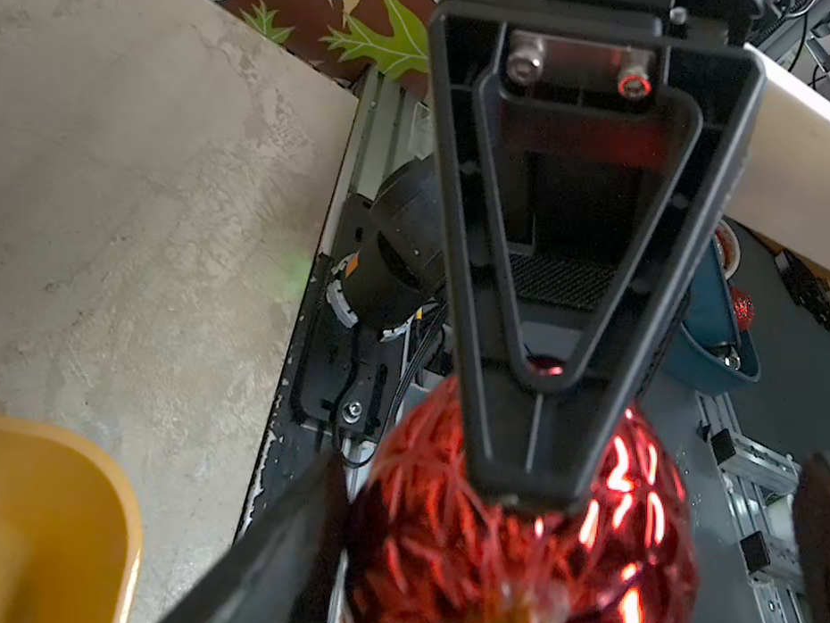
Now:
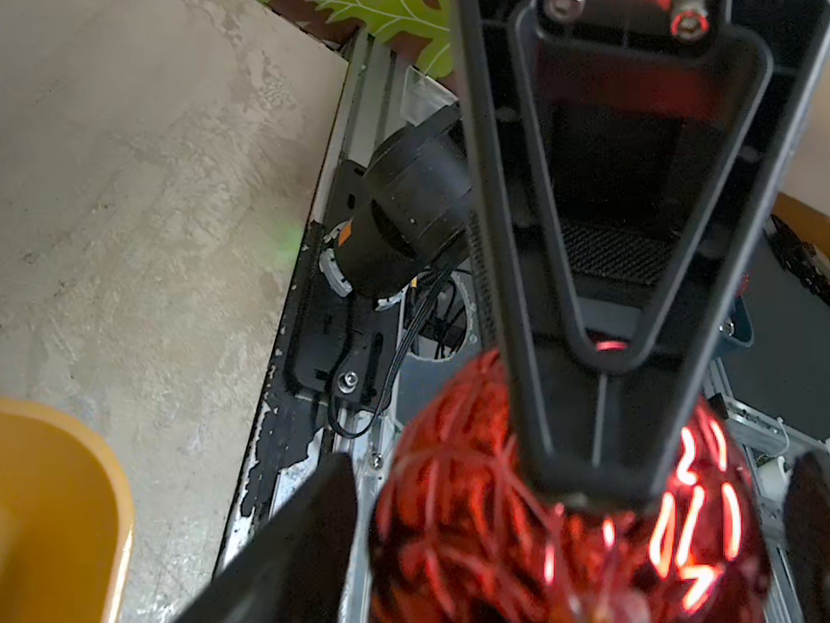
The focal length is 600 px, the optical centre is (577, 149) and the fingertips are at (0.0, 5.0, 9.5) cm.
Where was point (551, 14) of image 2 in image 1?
[513, 78]
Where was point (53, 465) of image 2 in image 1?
[66, 487]
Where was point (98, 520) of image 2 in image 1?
[107, 542]
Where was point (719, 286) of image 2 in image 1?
[646, 317]
